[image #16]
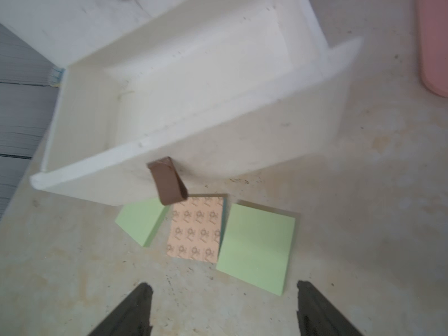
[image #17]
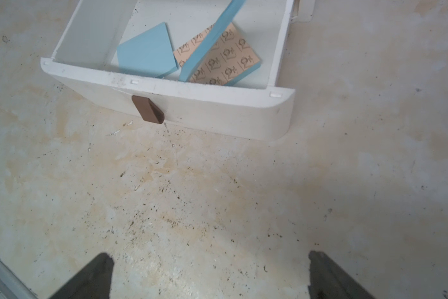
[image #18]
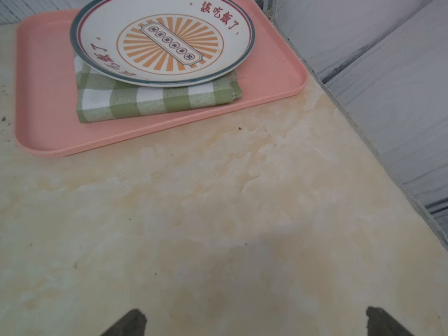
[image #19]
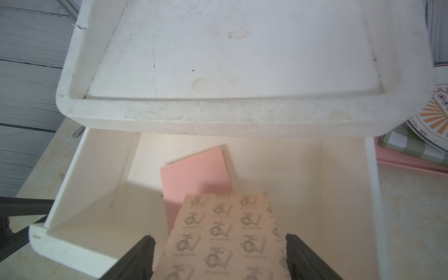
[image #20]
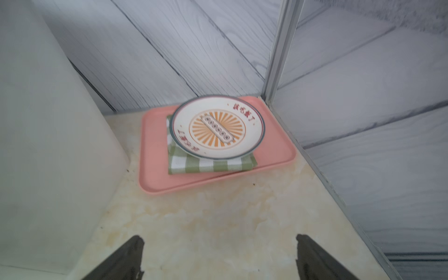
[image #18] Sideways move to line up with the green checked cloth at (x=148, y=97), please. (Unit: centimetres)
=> left: 10.8 cm
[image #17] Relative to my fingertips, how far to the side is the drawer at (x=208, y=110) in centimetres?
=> left: 0.5 cm
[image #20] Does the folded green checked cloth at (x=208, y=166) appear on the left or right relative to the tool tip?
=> left
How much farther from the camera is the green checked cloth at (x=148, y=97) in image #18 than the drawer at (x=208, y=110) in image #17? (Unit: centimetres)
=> 3.5 cm
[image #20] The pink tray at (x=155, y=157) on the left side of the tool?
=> yes
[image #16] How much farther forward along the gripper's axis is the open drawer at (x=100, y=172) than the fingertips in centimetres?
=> 6.5 cm
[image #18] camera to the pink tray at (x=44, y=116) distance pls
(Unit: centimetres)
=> 22.2 cm
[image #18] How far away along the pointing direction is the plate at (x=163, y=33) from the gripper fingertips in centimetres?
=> 25.3 cm
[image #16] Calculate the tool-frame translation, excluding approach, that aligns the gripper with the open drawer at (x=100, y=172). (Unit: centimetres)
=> left: 9.6 cm, up: 2.7 cm
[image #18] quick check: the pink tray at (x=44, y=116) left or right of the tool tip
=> left
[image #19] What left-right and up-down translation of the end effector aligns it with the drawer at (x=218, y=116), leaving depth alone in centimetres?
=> left: 0.3 cm, up: 5.8 cm
